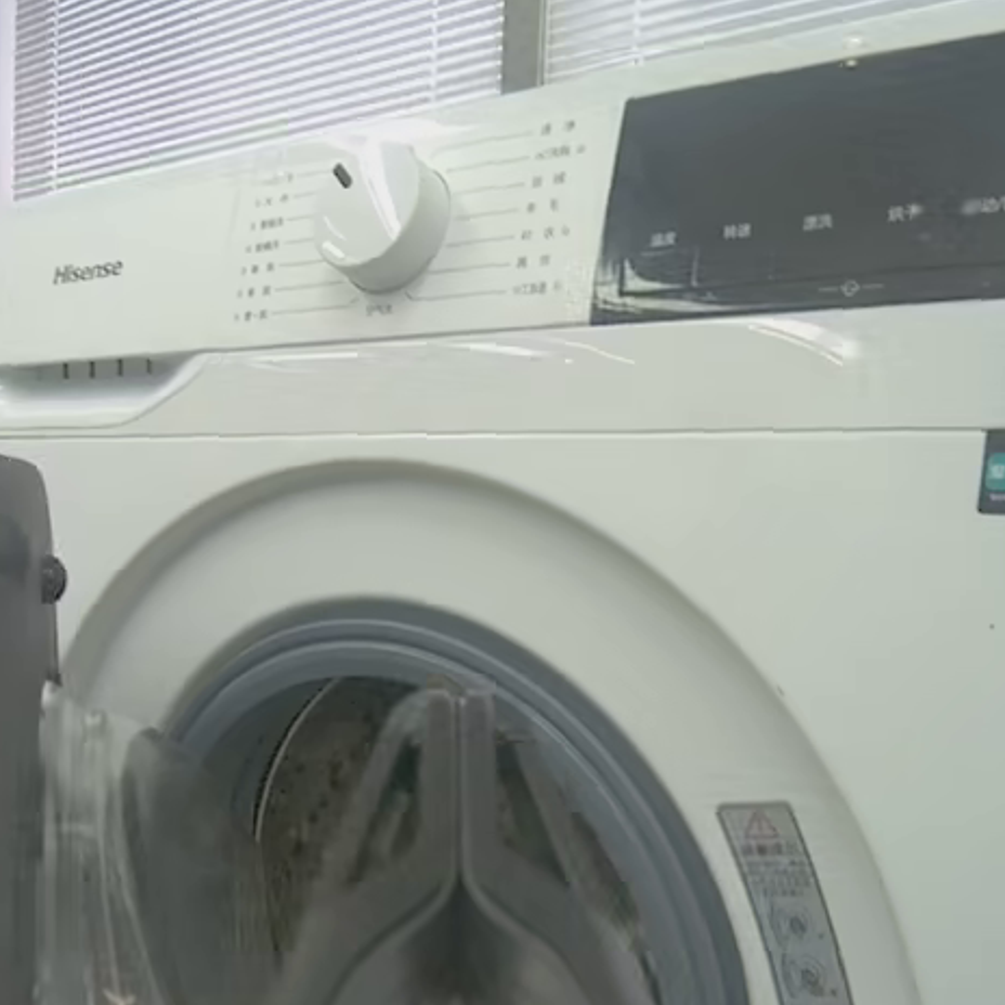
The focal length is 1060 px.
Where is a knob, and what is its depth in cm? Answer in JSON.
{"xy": [384, 191], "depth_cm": 39.2}
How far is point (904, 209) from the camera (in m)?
0.304
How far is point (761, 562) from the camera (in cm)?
32.4
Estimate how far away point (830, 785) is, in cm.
32.0
